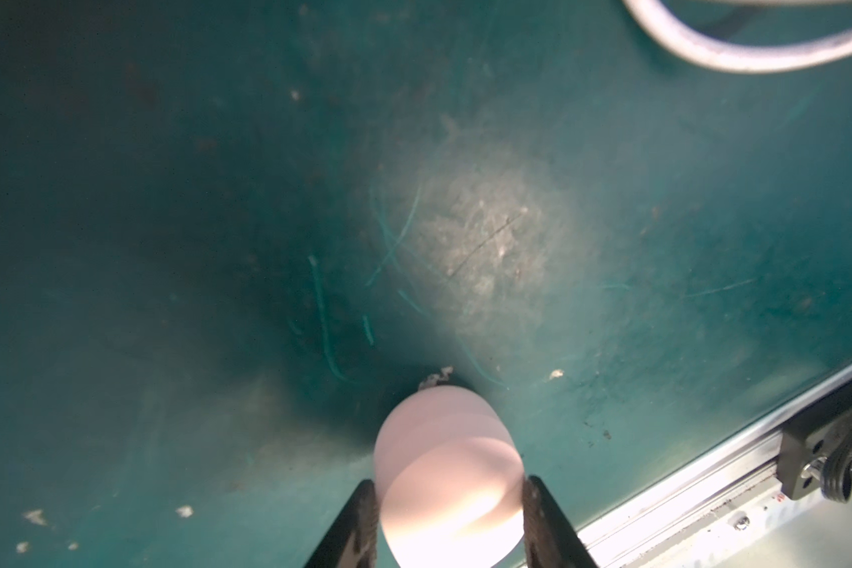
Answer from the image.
The distance from the camera to the pink headset case at (445, 450) is three inches.
